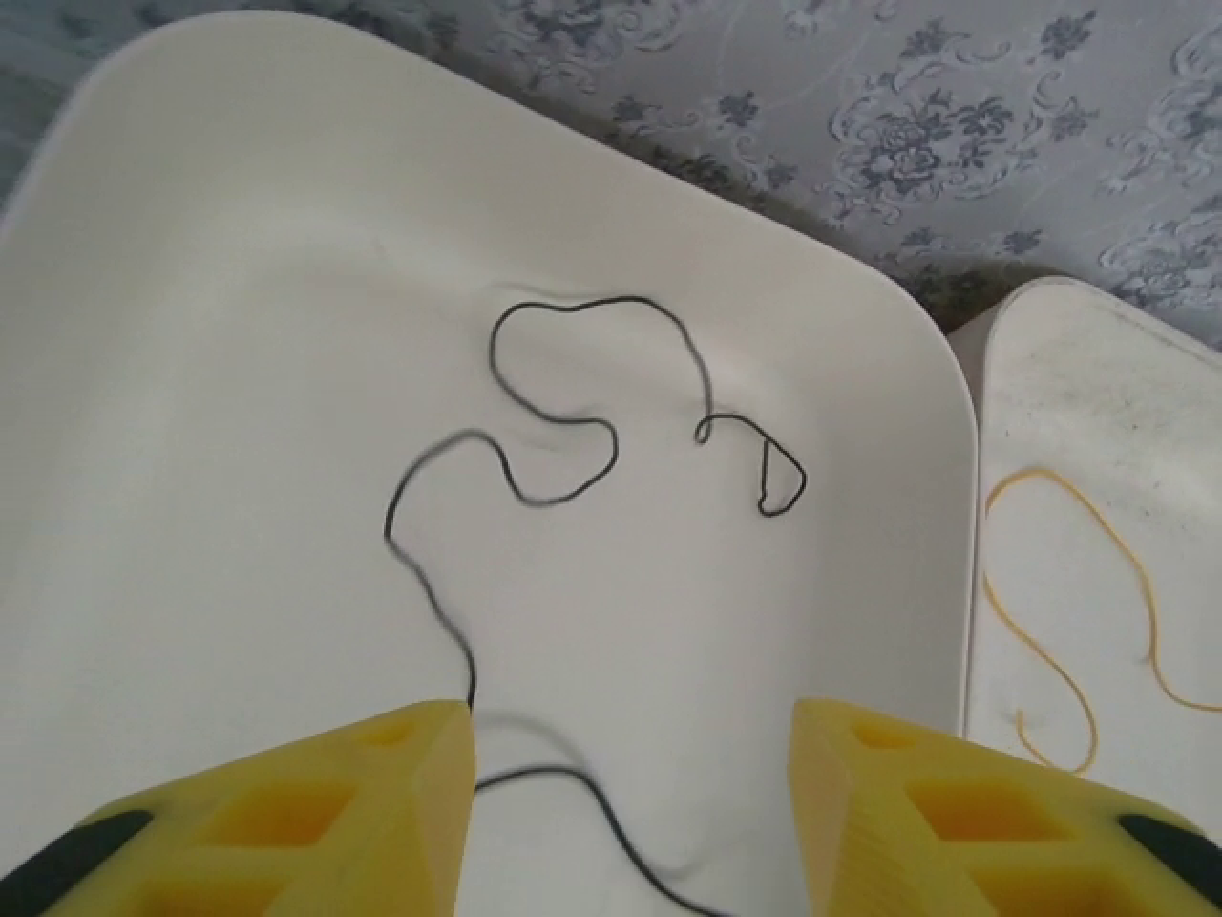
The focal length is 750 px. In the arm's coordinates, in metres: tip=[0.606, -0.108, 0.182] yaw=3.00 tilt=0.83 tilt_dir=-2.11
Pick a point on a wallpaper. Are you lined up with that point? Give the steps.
Wallpaper: at (982, 148)
Where the gripper would land if lowered straight down: (439, 712)
Gap right in the image ≈ 0.134 m
Gap up in the image ≈ 0.164 m
Image right, in the arm's axes = (cos(yaw), sin(yaw)) = (cos(3.00), sin(3.00)) = (-0.990, 0.141)
Image up, in the arm's axes = (-sin(yaw), cos(yaw)) = (-0.141, -0.990)
Move = gap right * image right + gap up * image up = 0.134 * (-0.990, 0.141) + 0.164 * (-0.141, -0.990) = (-0.156, -0.143) m
Target = tip + move = (0.606, -0.108) + (-0.156, -0.143) = (0.450, -0.251) m
Distance to move = sqrt((-0.156)^2 + (-0.143)^2) = 0.212 m
Lined up (within 0.02 m)? 0.212 >= 0.02, so no
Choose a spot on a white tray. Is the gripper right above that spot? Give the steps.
White tray: at (273, 230)
Where the gripper would land if lowered straight down: (439, 712)
Gap right in the image ≈ -0.064 m
Gap up in the image ≈ 0.144 m
Image right, in the arm's axes = (cos(yaw), sin(yaw)) = (cos(3.00), sin(3.00)) = (-0.990, 0.141)
Image up, in the arm's axes = (-sin(yaw), cos(yaw)) = (-0.141, -0.990)
Move = gap right * image right + gap up * image up = -0.064 * (-0.990, 0.141) + 0.144 * (-0.141, -0.990) = (0.043, -0.152) m
Target = tip + move = (0.606, -0.108) + (0.043, -0.152) = (0.649, -0.260) m
Distance to move = sqrt(0.043^2 + (-0.152)^2) = 0.158 m
Lined up (within 0.02 m)? 0.158 >= 0.02, so no
